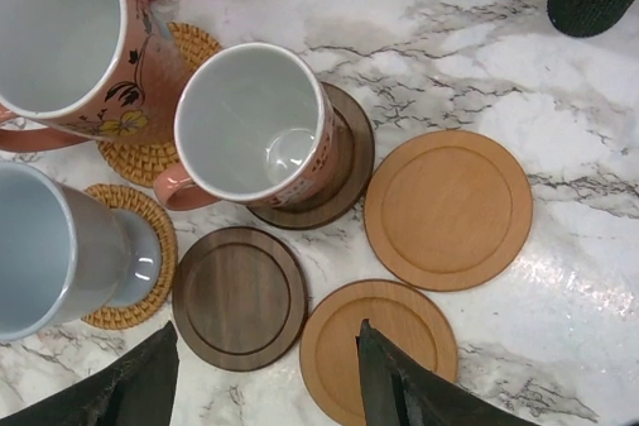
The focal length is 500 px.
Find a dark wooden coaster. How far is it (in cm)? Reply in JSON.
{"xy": [240, 287], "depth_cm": 30.8}
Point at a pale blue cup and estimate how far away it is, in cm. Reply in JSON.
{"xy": [33, 253], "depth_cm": 28.4}
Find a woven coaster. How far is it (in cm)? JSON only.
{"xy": [139, 163], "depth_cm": 32.6}
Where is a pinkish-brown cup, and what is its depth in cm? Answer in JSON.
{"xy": [77, 60], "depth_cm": 27.6}
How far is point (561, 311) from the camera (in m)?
0.265
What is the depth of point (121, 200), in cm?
33.2
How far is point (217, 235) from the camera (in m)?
0.312
